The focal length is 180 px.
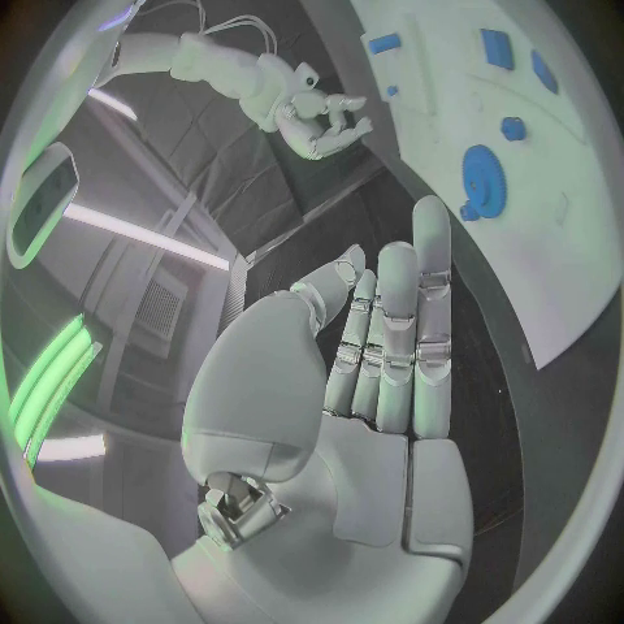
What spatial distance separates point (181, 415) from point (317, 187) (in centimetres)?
172.2

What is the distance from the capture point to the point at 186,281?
165.0 cm

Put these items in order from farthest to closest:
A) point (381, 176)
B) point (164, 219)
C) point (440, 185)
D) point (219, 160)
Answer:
1. point (164, 219)
2. point (381, 176)
3. point (219, 160)
4. point (440, 185)

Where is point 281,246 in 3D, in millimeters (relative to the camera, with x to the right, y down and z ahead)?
(-260, -405, 1289)

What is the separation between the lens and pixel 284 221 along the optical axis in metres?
1.221

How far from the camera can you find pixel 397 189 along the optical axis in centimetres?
90.5

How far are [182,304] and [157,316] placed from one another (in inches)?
12.10

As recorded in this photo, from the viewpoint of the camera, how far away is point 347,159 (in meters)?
0.964

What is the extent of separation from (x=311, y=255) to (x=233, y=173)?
0.659 meters

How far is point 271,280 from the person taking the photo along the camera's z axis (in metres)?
1.184

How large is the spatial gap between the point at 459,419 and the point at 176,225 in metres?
2.494

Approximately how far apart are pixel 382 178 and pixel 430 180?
0.982 meters

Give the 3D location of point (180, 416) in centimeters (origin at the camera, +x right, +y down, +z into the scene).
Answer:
(-108.1, 66.0, 107.5)

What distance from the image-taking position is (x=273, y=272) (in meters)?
1.205

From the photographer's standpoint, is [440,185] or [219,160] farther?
[219,160]

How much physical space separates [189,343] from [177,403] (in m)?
0.477

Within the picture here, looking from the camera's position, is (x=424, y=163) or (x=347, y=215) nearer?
(x=424, y=163)

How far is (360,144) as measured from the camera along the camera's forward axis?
2.953 ft

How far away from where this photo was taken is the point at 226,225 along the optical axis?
1.168 m

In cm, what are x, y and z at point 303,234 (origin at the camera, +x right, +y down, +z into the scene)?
(-8.6, -44.2, 119.6)

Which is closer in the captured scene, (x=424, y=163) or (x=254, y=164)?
(x=424, y=163)

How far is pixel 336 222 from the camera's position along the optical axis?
3.501 ft

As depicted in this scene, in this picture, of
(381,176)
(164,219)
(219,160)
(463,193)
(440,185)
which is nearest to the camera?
(463,193)
